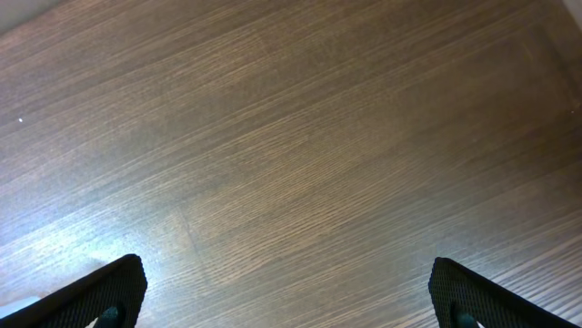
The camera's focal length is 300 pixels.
Prompt: From the camera, how far is the spot at 75,160? Answer in mm. Use a full sentence.
Response: The range from the camera to the spot at 75,160 is 342 mm.

Prompt: Guess how far the spot at 283,187 is from the lens. Answer in mm. Use a full sentence.
Response: In camera coordinates, the spot at 283,187 has a depth of 327 mm.

Prompt: Would you say the spot at 165,269 lies more than 200 mm from where the camera is?
Response: Yes.

Prompt: Could you estimate how far the spot at 140,281 is from the camera? Answer in mm. Use a full sentence.
Response: Relative to the camera, the spot at 140,281 sits at a depth of 93 mm.

